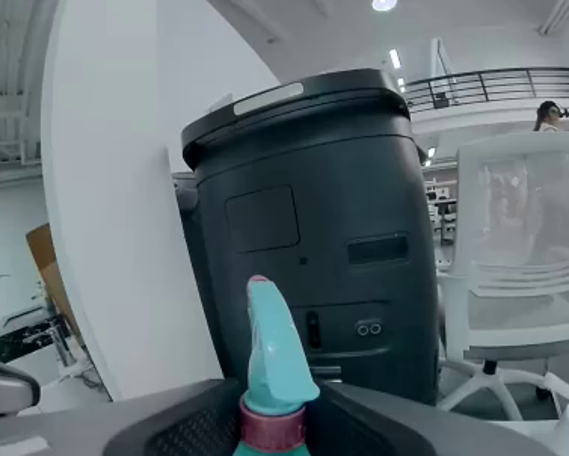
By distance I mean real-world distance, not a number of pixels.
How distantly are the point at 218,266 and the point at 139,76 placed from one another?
0.48m

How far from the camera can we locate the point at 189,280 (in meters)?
0.47

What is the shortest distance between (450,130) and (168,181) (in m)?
5.78

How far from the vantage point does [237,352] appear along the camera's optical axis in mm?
524

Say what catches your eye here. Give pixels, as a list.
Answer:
- white chair (525,261)

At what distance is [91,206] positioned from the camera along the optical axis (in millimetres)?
323

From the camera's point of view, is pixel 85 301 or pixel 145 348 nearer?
pixel 85 301

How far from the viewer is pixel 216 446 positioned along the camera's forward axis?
0.201ft

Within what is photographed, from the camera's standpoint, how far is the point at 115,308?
32.5 centimetres

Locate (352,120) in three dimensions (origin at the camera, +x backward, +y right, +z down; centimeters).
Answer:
(-41.4, 12.7, -20.6)

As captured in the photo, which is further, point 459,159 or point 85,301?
point 459,159

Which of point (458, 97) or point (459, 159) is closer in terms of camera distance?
point (459, 159)

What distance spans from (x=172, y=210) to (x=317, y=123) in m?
0.34

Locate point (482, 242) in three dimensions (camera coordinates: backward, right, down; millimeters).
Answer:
(-442, 464, 15)

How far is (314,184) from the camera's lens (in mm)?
432

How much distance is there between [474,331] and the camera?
0.42 meters

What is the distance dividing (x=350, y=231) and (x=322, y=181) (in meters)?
0.11

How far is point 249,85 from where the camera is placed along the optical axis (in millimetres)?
2519
